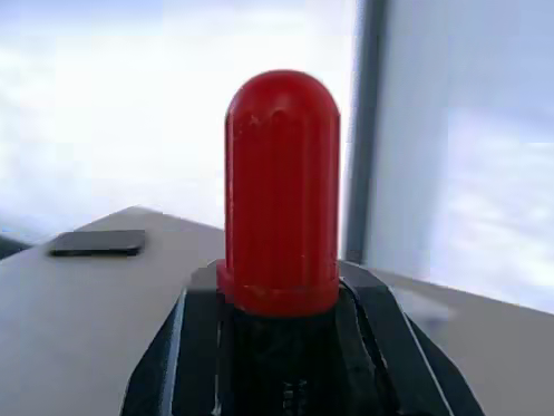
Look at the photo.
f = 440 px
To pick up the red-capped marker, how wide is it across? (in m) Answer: 0.018 meters.
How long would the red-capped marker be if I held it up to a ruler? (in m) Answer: 0.037 meters.
